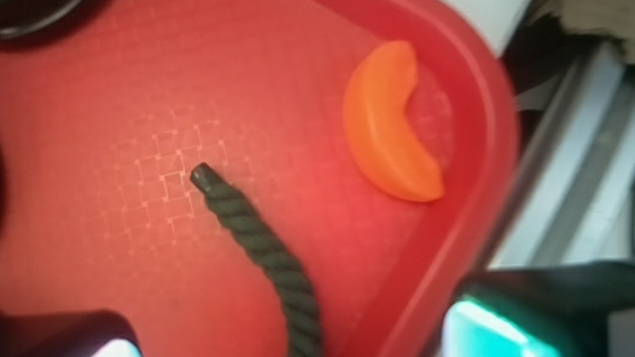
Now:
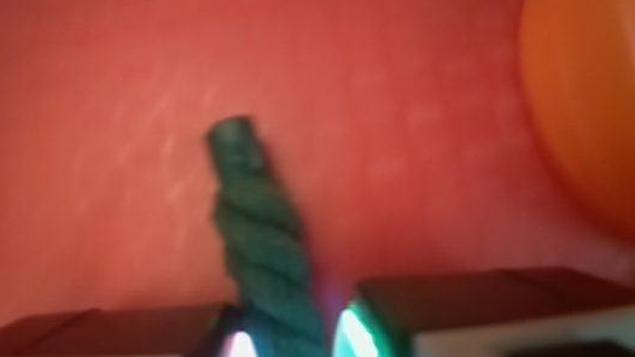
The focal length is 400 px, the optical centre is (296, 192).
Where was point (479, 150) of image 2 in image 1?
[326, 163]
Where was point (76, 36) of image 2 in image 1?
[127, 122]
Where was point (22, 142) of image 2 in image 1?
[105, 177]
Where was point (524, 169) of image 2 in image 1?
[348, 171]
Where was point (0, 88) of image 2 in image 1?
[89, 150]
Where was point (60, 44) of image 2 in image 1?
[119, 126]
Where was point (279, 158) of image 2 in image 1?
[231, 175]
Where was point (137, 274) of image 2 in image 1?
[168, 235]
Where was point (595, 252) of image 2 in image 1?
[386, 208]
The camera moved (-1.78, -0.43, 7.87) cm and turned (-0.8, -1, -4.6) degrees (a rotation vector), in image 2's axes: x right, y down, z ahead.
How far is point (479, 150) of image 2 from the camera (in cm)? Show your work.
Same point in image 1: (326, 163)
Lens distortion: small
Without the rotation = (326, 163) rotated by (0.8, 1, 4.6) degrees = (336, 160)
Shift in x = 336 - 479 = -143 px
Pixels from centre = 336 - 296 = 40 px
Depth = (focal length * move right - pixels from centre * move ahead) / shift = (400 * (-1.78) - 40 * 7.87) / (-143) = (-712 - 314.8) / (-143) = -1026.8 / (-143) = 7.2 cm
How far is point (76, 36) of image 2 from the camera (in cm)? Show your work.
Same point in image 1: (127, 122)
Lens distortion: too large to triangulate
Depth ~ 7.5 cm
